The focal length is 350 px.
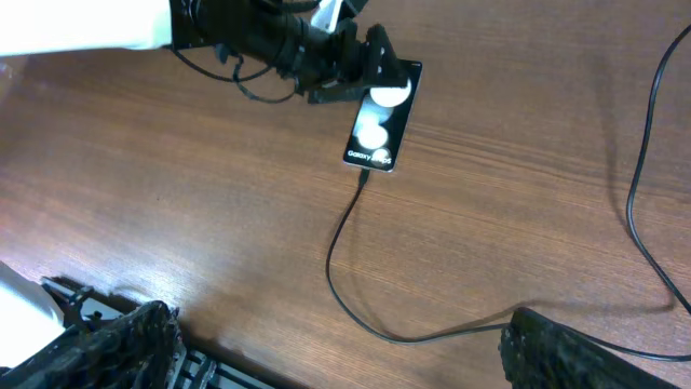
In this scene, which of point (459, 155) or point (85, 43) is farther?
point (459, 155)

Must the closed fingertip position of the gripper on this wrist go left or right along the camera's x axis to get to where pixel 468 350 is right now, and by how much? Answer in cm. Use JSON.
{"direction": "right", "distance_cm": 13.6}

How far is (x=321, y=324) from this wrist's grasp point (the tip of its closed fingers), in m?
0.35

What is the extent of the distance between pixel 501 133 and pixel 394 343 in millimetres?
283

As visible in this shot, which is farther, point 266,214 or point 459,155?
point 266,214

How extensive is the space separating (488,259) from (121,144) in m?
0.60

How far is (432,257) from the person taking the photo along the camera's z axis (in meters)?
0.41

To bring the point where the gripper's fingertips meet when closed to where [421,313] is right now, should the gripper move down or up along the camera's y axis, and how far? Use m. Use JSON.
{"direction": "down", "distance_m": 0.102}

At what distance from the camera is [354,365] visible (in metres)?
0.40

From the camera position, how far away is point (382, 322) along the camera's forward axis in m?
0.41

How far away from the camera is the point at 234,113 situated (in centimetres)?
55.3

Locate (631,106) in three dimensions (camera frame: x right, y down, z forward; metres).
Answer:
(0.336, -0.101, 0.404)

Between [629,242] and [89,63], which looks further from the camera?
[89,63]

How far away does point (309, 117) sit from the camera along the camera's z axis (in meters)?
0.52

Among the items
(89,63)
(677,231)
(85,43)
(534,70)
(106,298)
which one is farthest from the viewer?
(89,63)

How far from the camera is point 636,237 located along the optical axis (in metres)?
0.36

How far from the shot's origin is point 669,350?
334 mm

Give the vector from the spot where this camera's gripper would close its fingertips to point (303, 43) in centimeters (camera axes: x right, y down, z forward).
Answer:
(-3.9, -18.6, 25.9)

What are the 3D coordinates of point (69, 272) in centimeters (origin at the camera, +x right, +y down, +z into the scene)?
(-42.9, 12.5, 54.6)

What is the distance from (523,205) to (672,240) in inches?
5.61

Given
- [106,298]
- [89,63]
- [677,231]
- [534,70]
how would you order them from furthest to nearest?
[89,63] > [106,298] > [534,70] > [677,231]

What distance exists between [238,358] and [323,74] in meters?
0.36

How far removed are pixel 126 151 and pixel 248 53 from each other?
0.39 m

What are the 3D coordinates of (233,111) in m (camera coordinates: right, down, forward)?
(-0.172, -0.129, 0.555)

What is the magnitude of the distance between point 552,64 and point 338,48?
281 millimetres

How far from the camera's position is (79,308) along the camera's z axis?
1.586 ft

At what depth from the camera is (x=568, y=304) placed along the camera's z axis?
1.198ft
